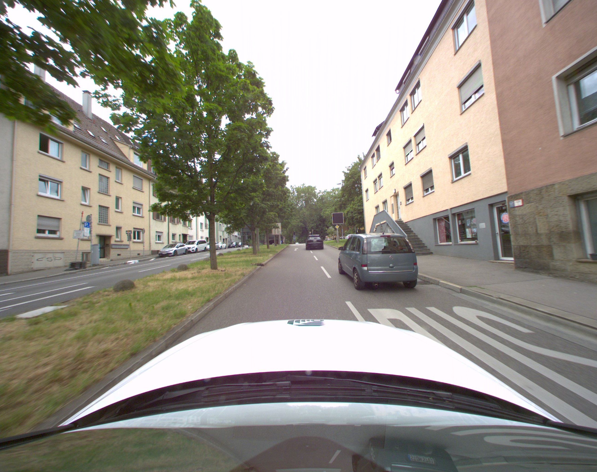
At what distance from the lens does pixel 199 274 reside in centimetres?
842

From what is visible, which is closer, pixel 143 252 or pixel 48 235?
pixel 48 235

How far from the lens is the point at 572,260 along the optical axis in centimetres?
537

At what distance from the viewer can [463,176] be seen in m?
10.0

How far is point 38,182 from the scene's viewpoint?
15871mm

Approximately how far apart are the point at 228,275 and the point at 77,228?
62.9 feet

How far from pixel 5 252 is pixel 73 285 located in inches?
432

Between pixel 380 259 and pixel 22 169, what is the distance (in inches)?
919

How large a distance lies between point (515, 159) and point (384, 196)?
47.6ft

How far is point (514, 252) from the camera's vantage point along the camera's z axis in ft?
22.3

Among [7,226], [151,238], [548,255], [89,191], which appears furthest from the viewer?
[151,238]

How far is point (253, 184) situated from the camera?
1013cm

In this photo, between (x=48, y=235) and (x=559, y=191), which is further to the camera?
(x=48, y=235)

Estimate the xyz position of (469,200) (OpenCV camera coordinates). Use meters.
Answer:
(7.28, -1.49, 9.75)

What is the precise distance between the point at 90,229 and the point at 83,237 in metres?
1.77

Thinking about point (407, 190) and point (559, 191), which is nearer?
point (559, 191)

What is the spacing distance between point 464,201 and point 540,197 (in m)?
4.23

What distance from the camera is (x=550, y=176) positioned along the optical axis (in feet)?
19.0

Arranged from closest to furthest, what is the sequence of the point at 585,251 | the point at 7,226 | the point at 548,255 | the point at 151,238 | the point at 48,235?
the point at 585,251
the point at 548,255
the point at 7,226
the point at 48,235
the point at 151,238

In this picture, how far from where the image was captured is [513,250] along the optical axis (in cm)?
682

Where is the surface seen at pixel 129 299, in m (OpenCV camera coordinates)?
(-3.89, 1.44, 5.02)

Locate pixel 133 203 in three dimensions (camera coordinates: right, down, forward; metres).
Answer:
(-19.09, -3.51, 25.20)

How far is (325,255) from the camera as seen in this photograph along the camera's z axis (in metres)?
17.1
